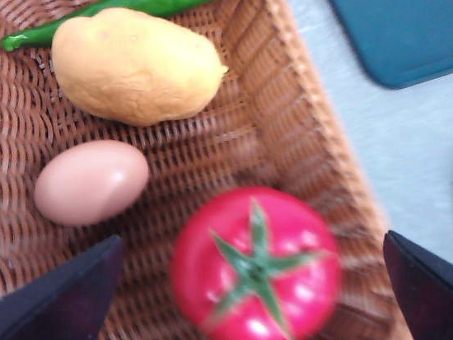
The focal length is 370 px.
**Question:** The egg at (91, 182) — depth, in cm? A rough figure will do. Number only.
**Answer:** 20

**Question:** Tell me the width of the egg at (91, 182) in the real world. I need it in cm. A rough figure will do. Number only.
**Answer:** 4

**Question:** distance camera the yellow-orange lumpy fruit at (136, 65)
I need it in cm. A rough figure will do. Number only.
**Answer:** 20

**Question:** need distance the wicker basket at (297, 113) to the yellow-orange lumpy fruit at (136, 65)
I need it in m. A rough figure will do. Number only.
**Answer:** 0.09

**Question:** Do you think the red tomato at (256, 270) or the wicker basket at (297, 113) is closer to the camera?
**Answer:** red tomato

